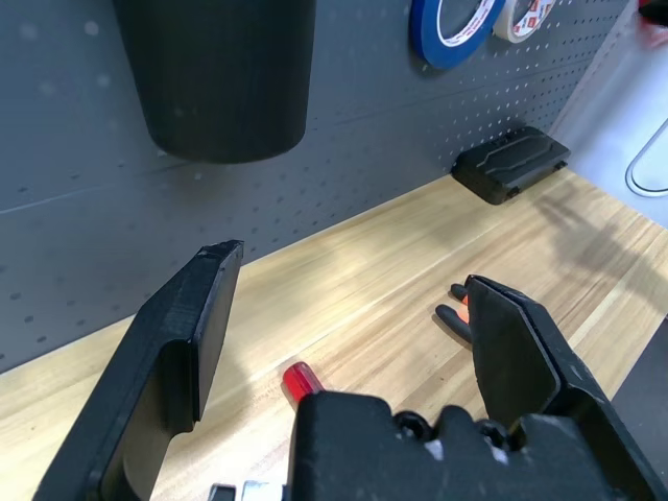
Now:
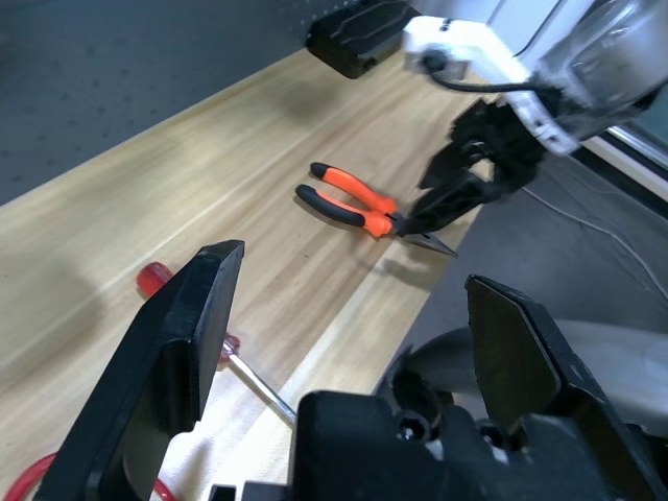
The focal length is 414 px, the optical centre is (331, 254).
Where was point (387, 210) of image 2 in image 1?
hidden
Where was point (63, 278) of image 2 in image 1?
[221, 362]
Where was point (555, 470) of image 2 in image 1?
on the gripper
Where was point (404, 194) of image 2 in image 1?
hidden
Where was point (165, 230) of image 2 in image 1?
[311, 331]
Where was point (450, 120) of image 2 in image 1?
[598, 254]
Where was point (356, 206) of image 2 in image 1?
hidden
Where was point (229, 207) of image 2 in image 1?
[370, 317]
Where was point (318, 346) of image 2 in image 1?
hidden
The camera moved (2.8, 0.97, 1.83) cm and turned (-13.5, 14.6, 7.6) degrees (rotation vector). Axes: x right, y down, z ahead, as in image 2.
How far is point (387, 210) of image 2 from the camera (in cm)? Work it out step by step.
Same point in image 1: hidden, so can't triangulate
Depth by eye: about 37.1 cm
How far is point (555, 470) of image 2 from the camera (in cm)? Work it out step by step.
Same point in image 1: it moves with the camera, so can't triangulate
Depth by eye: about 6.0 cm
